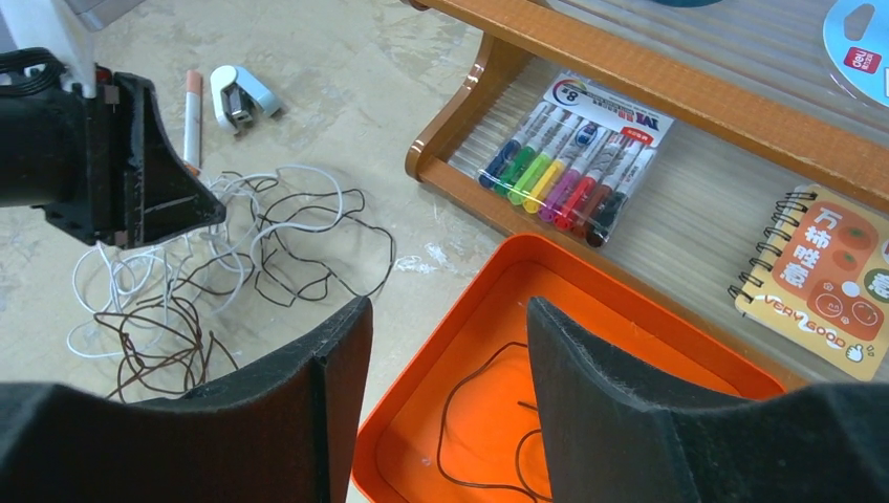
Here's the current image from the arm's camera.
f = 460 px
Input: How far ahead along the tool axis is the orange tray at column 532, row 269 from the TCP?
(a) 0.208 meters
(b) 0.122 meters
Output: b
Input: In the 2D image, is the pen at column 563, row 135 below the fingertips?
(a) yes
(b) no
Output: b
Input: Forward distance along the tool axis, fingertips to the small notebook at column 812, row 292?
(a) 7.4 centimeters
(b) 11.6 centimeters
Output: a
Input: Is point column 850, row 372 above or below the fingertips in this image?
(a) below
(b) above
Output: a
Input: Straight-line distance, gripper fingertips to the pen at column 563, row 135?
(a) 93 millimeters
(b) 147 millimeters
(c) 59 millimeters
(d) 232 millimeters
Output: d
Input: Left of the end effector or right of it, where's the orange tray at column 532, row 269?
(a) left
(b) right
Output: b
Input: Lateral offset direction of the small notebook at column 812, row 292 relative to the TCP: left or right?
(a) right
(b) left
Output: a
